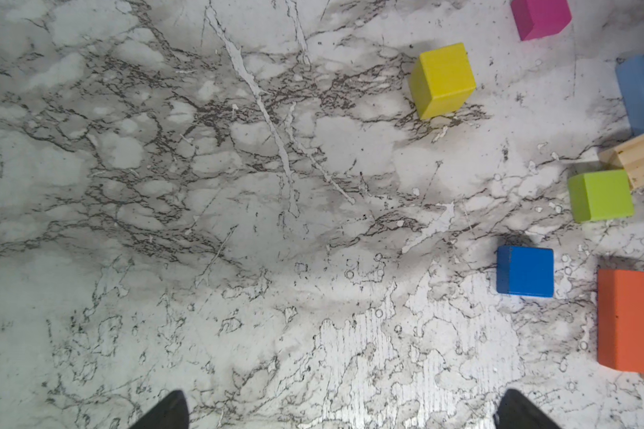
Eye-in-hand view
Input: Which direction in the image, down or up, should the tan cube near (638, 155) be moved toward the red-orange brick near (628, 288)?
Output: Down
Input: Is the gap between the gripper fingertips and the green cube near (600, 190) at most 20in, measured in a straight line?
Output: Yes
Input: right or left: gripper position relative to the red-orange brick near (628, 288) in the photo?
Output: Left
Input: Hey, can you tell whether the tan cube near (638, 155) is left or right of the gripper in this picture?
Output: Right
